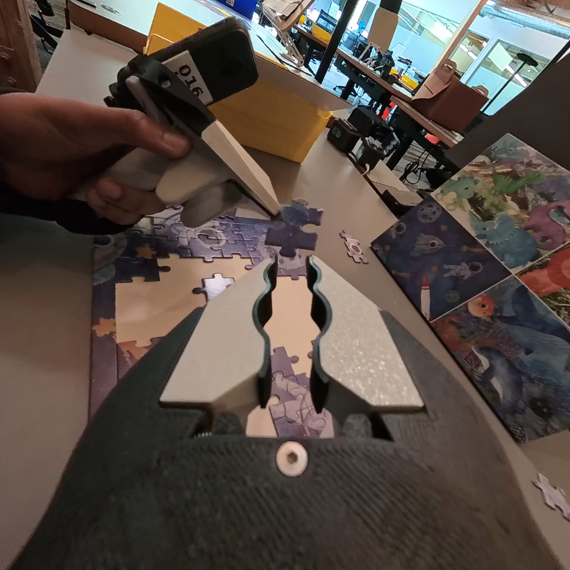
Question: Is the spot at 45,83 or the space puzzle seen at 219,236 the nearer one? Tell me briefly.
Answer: I'd say the space puzzle seen at 219,236.

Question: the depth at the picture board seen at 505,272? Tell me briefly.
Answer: It's roughly 0.301 meters from the lens.

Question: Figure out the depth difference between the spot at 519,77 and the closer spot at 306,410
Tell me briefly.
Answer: Roughly 4.094 meters farther from the camera.

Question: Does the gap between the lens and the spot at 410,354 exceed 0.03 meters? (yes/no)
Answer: yes

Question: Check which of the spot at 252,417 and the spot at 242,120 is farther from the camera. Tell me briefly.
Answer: the spot at 242,120

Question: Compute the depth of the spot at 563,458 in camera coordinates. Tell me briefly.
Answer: About 0.289 meters from the camera.

